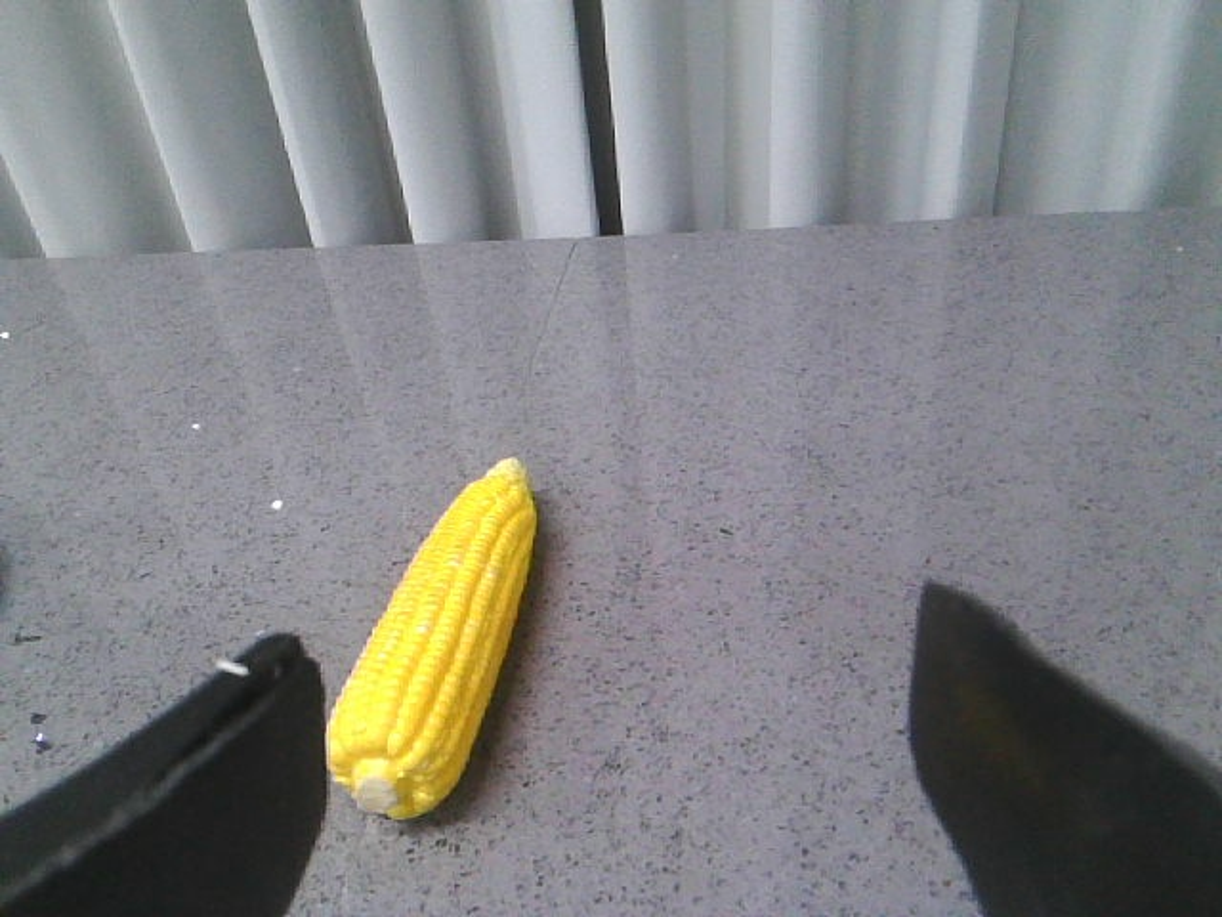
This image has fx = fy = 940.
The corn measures 0.049 meters across.
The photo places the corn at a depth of 0.313 meters.
